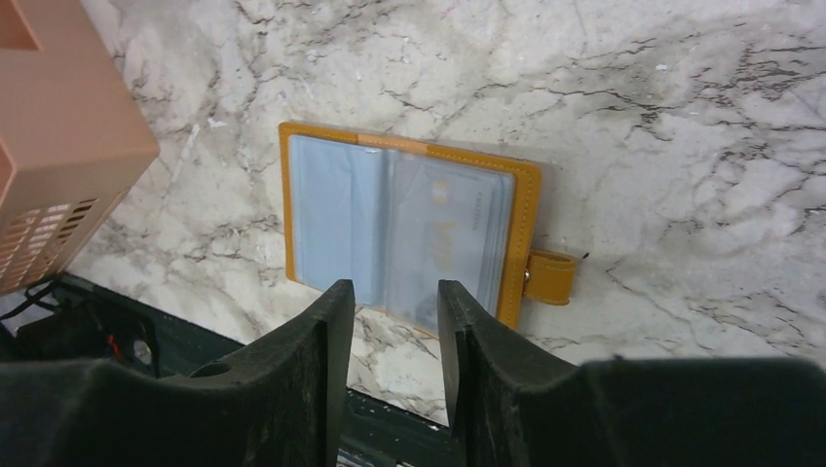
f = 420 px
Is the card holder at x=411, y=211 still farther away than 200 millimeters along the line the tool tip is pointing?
no
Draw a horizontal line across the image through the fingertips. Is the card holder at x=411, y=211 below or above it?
above
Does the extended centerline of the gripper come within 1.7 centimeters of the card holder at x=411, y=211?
no
